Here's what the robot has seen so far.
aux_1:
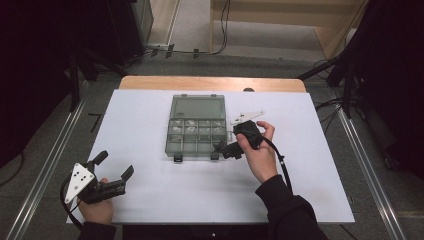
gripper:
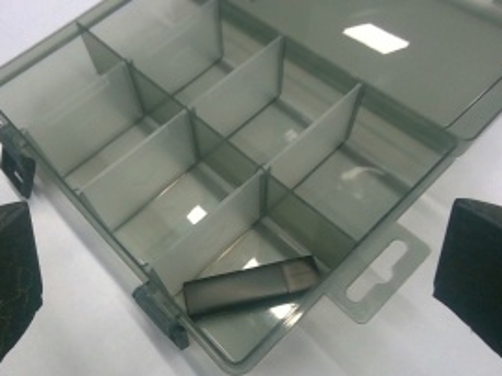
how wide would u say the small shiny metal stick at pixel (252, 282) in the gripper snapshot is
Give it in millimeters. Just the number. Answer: 17
